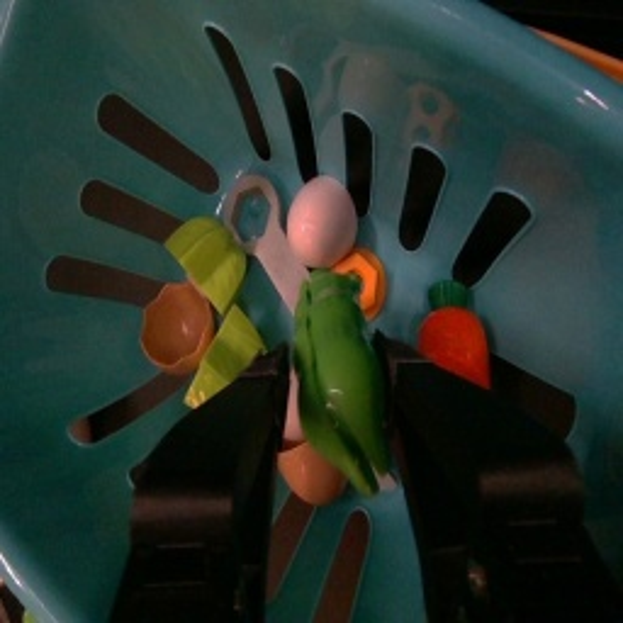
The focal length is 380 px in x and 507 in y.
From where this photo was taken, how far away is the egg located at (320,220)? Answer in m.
0.196m.
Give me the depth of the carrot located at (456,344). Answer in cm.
18.3cm.
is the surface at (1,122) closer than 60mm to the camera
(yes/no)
No.
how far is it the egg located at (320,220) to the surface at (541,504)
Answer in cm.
14.5cm.
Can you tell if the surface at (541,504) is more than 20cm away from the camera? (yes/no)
No.
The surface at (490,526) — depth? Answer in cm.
7.1cm.
